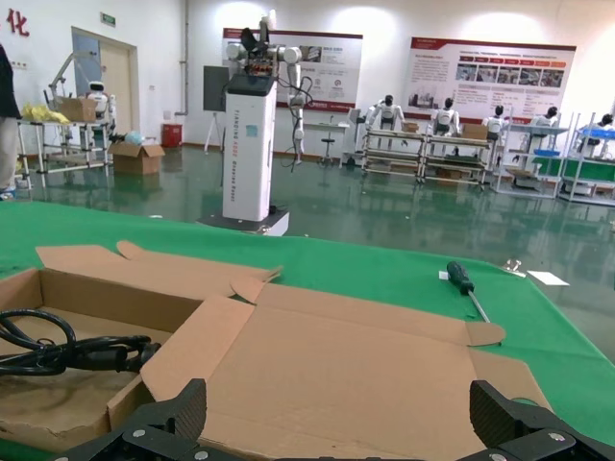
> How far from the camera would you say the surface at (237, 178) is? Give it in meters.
2.598 meters
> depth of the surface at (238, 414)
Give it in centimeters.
28.2 centimeters
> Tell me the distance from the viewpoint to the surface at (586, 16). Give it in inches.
219.1 inches
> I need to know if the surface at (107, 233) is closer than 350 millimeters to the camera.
no
